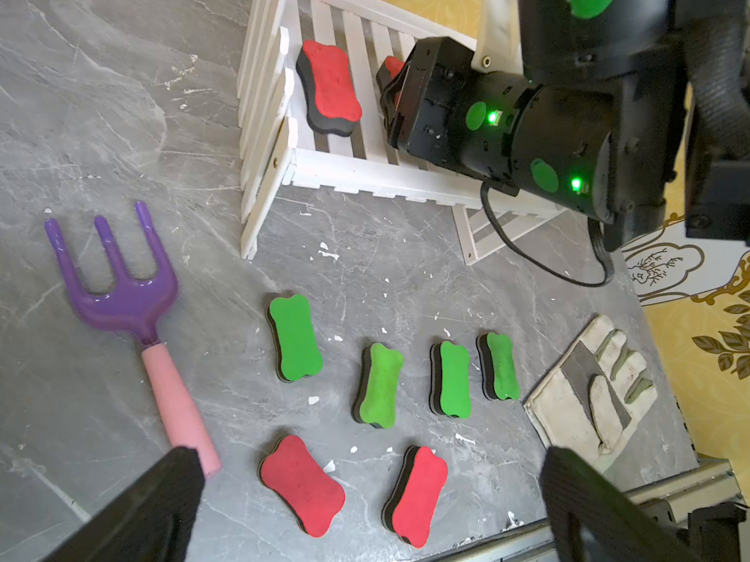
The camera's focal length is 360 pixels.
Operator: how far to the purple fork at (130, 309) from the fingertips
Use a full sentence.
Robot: The gap between the jaw tips and the purple fork at (130, 309) is about 10.6 inches.
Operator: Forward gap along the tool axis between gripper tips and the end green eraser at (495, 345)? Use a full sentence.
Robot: The fingertips would come level with the end green eraser at (495, 345) after a forward move of 11.1 inches.
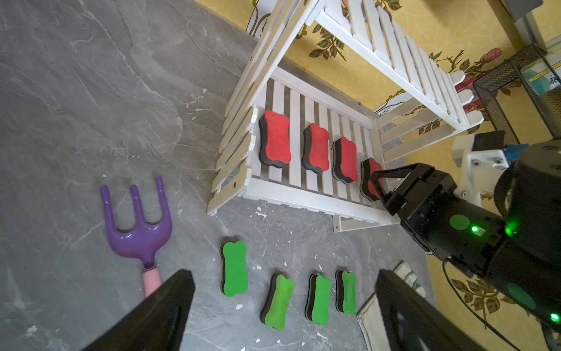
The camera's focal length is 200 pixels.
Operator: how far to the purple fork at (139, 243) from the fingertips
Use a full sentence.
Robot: The gap between the jaw tips and the purple fork at (139, 243) is about 10.1 inches.
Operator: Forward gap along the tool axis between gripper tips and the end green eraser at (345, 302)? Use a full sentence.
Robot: The fingertips would come level with the end green eraser at (345, 302) after a forward move of 6.8 inches.
